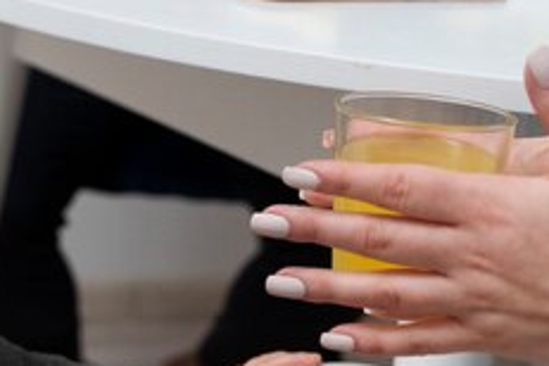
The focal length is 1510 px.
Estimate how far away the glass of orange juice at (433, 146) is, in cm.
81.2
